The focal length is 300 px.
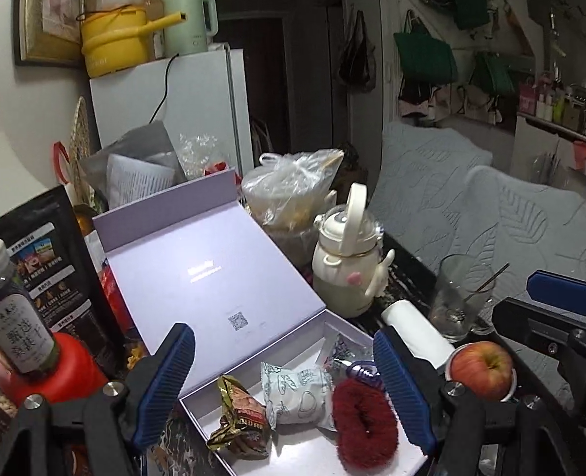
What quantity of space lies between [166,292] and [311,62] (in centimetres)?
336.3

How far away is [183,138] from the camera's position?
696 mm

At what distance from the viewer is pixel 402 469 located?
23.3 cm

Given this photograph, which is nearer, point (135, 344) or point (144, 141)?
point (135, 344)

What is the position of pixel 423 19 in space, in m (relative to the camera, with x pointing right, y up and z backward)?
(0.923, 1.528, -1.528)

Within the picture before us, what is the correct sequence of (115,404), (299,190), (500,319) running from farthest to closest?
1. (299,190)
2. (500,319)
3. (115,404)

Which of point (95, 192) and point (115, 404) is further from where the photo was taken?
point (95, 192)

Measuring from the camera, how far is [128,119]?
789 millimetres

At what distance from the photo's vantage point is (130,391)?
2.78 inches

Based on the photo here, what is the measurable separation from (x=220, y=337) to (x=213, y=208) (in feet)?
0.671

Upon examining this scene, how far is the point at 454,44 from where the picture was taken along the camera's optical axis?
5.468ft

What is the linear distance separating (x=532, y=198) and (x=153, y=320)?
26.03 inches

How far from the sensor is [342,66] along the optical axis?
2.008m

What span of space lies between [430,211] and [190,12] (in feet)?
3.176

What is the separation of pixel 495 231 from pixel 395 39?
1632mm

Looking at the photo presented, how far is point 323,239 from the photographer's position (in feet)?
1.315

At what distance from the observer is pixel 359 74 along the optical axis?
1.928 m

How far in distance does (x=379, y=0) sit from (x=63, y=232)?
207.7cm

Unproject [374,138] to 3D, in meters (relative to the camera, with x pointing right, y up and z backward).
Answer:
(0.618, 0.753, -2.132)

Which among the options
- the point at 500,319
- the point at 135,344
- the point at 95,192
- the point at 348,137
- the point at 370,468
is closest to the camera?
the point at 500,319

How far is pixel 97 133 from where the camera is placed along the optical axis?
819 millimetres

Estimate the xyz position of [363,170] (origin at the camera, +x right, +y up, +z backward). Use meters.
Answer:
(0.583, 0.558, -2.370)

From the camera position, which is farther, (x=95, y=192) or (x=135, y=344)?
(x=95, y=192)
